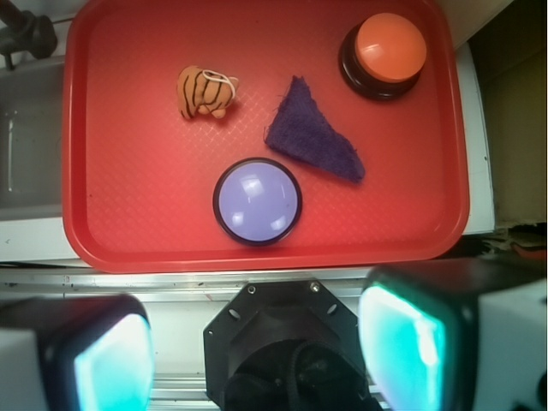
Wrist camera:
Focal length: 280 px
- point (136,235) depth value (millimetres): 293
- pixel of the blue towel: (313,134)
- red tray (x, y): (103,232)
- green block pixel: not found
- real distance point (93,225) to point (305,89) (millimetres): 264
